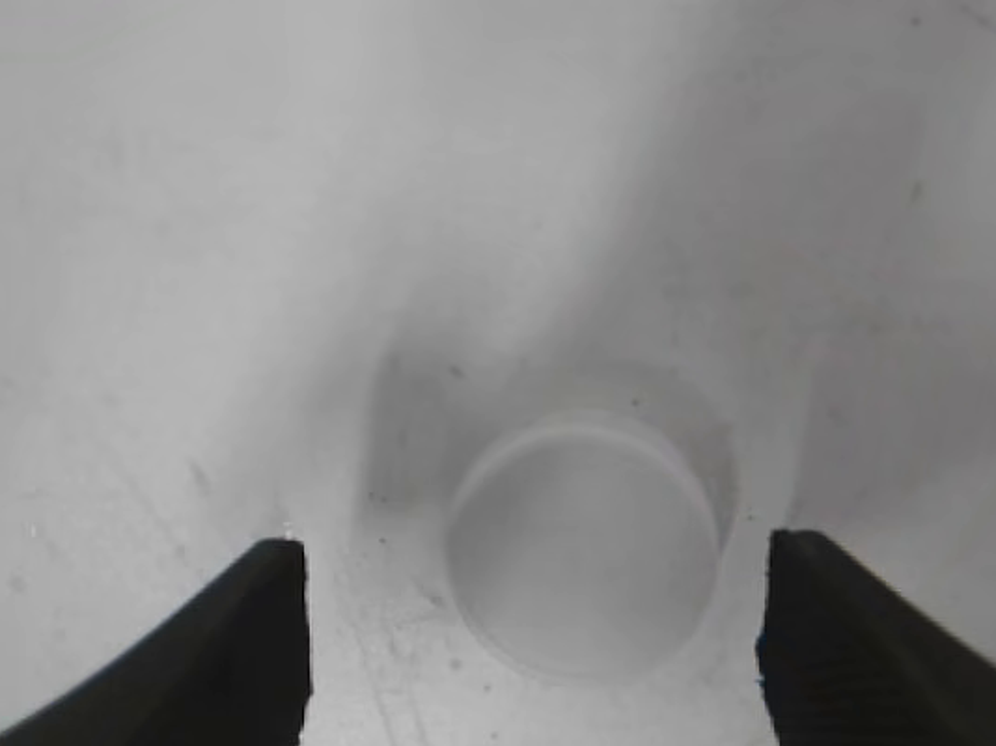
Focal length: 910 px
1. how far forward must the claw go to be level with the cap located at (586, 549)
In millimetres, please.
Around 16 mm forward.
